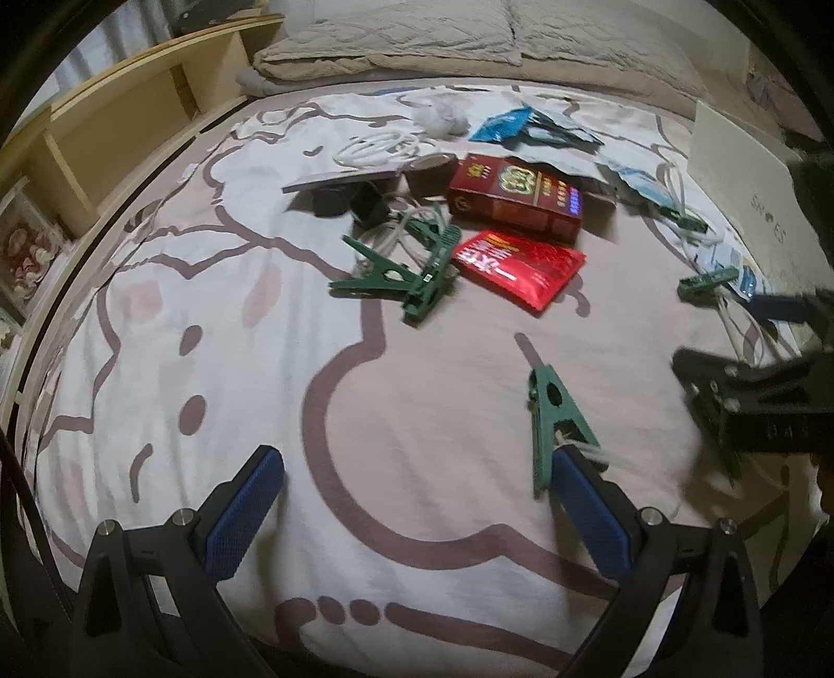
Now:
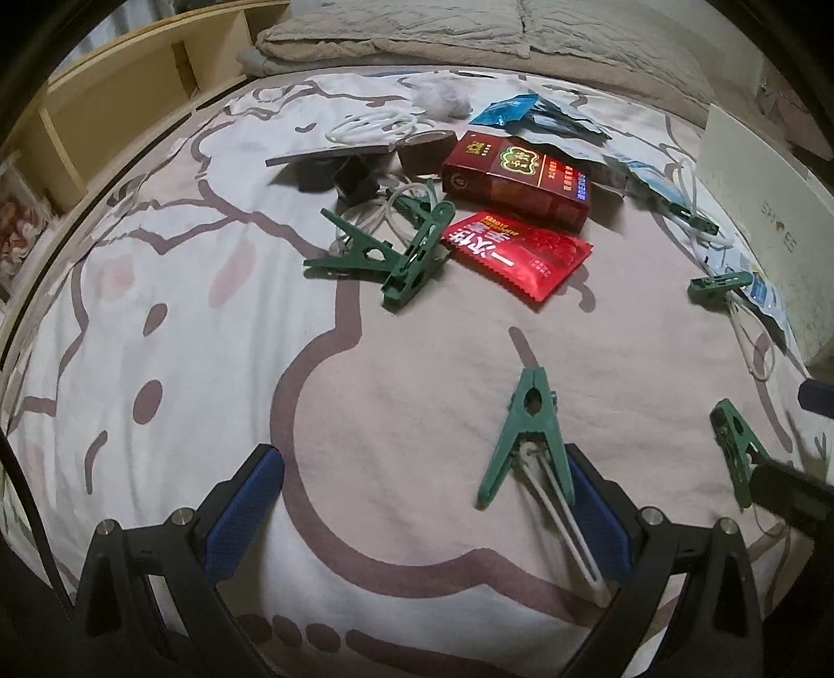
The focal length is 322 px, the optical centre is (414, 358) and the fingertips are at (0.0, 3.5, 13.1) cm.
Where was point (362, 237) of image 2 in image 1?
[380, 260]
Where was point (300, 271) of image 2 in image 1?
[326, 292]
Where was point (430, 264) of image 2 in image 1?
[443, 282]
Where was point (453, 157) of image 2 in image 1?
[456, 181]
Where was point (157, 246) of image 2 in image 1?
[182, 271]
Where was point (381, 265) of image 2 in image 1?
[400, 285]
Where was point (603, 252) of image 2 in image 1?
[596, 260]
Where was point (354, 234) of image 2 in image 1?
[373, 258]
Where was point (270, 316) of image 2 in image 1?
[300, 332]
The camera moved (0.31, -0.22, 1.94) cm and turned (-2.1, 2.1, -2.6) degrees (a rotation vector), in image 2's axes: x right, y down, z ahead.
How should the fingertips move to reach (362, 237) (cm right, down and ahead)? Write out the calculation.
Same point in image 1: (380, 260)
Lens distortion: too large to triangulate
Depth by eye ≈ 14.2 cm
Right of the camera ≈ -2.5 cm
Down from the camera ≈ -5.7 cm
Offset = (right, down, depth) - fingertips = (-2.5, -5.7, 14.2) - (0.0, 3.5, 13.1) = (-2.5, -9.2, 1.1) cm
Is that point where the fingertips would close? no
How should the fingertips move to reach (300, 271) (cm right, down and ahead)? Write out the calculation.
Same point in image 1: (326, 292)
Lens distortion: too large to triangulate
Depth by eye ≈ 15.1 cm
Right of the camera ≈ -5.8 cm
Down from the camera ≈ -4.4 cm
Offset = (right, down, depth) - fingertips = (-5.8, -4.4, 15.1) - (0.0, 3.5, 13.1) = (-5.8, -7.9, 2.0) cm
Is that point where the fingertips would close? no
